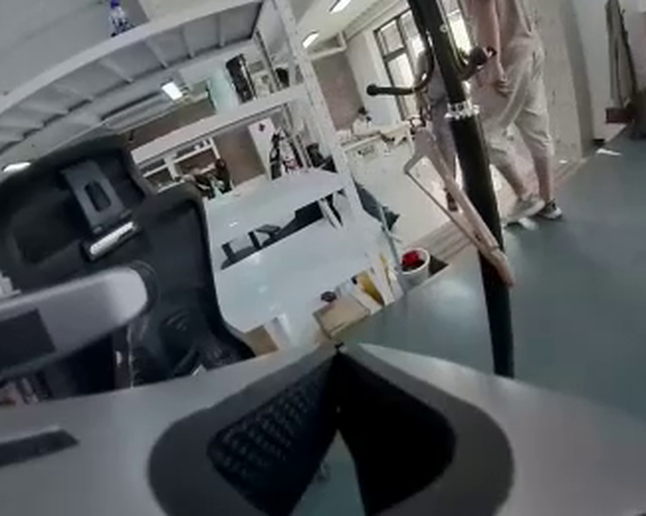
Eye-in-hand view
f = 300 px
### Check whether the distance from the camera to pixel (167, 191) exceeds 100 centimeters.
Nope.

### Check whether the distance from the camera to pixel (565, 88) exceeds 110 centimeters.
Yep.

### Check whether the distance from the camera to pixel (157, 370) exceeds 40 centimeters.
Yep.

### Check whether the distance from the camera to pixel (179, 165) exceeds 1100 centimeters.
Nope.

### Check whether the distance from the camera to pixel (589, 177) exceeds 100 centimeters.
Yep.

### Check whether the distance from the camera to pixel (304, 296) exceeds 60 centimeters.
Yep.

